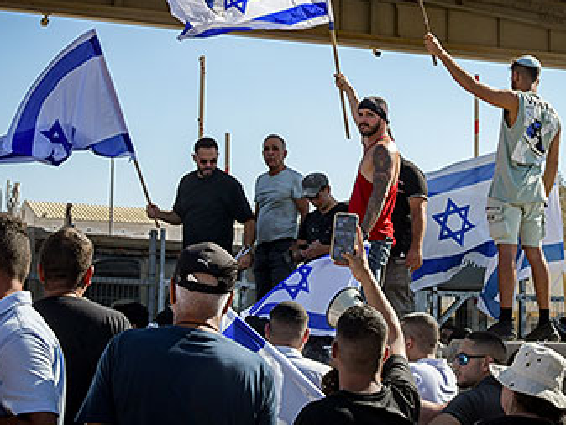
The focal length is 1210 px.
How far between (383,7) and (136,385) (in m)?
16.7

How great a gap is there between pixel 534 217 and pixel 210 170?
137 inches

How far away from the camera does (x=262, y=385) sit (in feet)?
15.4

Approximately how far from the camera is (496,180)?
30.7 feet

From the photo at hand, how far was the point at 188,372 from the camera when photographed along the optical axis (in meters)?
4.58

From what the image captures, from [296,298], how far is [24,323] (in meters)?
4.58

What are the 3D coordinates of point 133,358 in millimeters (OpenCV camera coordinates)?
(-564, 551, 4626)

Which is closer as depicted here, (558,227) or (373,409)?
(373,409)

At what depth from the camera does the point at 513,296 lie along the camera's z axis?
9121mm

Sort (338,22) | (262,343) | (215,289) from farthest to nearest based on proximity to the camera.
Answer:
(338,22) > (262,343) > (215,289)

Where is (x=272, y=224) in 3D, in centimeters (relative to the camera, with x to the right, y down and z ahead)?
(-10, 11, 1185)

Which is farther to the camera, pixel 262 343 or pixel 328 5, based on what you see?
pixel 328 5

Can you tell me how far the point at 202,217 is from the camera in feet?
37.6

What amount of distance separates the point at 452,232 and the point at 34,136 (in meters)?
4.85

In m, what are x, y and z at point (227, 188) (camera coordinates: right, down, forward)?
(-0.52, -0.22, 11.47)

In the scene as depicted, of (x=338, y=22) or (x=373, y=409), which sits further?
(x=338, y=22)

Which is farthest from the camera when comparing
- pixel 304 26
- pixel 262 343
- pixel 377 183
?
pixel 304 26

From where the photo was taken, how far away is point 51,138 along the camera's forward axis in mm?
11489

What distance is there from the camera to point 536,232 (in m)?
9.32

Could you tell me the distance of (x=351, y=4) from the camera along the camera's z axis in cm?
2037

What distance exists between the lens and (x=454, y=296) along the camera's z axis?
14.8m

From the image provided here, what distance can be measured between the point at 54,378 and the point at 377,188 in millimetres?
4453

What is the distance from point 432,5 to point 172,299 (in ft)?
54.7
